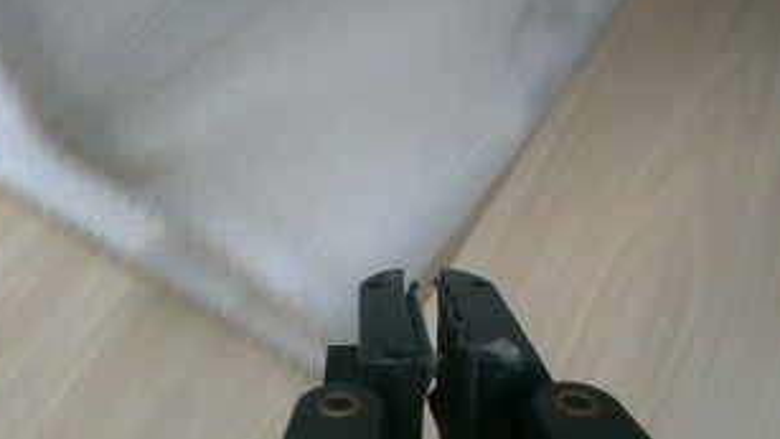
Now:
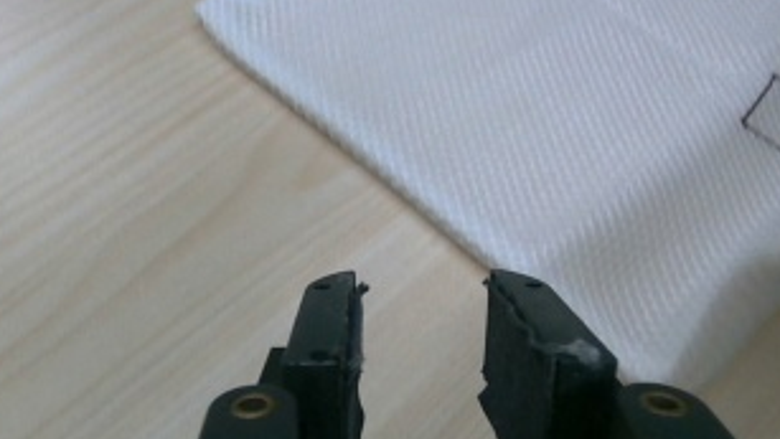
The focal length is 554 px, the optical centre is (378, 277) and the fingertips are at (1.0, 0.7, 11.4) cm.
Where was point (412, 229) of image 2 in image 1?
[106, 279]
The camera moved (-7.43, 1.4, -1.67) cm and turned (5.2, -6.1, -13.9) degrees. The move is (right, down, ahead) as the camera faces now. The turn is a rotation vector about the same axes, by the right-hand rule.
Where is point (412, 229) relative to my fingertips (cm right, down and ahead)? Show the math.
In image 1: (106, 279)
Lens distortion: small
Corrected for the turn = (106, 279) rotated by (-5.2, 6.1, 13.9) degrees = (177, 272)
Parallax in x = 177 − 412 = -235 px
Pixels from centre = 177 − 378 = -201 px
Depth = (focal length × move right − pixels from centre × move ahead) / parallax = (554 × (-7.43) − (-201) × (-1.67)) / (-235) = (-4116.22 − 335.67) / (-235) = -4451.89 / (-235) = 18.9 cm
Right of the camera = (x − centre x) × depth / focal length = (412 − 378) × 18.9 / 554 = 1.2 cm
Down from the camera = (y − centre y) × depth / focal length = (229 − 277) × 18.9 / 554 = -1.6 cm
From the fingertips = (right, down, depth) − fingertips = (1.2, -1.6, 18.9) − (1.0, 0.7, 11.4) = (0.2, -2.3, 7.5) cm
Between the fingers? no
